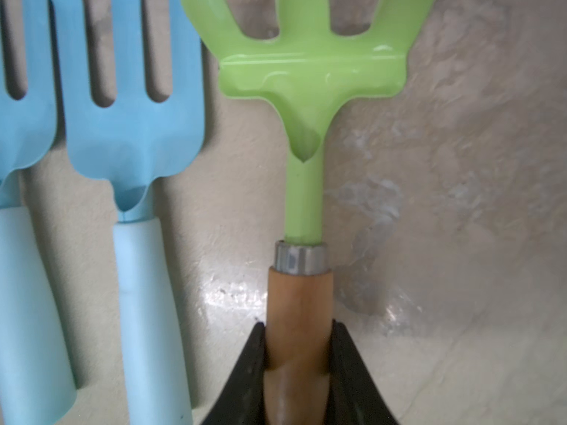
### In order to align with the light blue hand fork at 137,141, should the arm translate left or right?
From what I can see, left.

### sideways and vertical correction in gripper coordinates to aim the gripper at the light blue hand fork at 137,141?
Move the gripper 0.073 meters left and 0.061 meters up.

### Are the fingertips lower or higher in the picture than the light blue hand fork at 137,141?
In the picture, the fingertips appear lower than the light blue hand fork at 137,141.

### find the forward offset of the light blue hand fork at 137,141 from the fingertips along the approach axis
Looks like 0.047 meters.

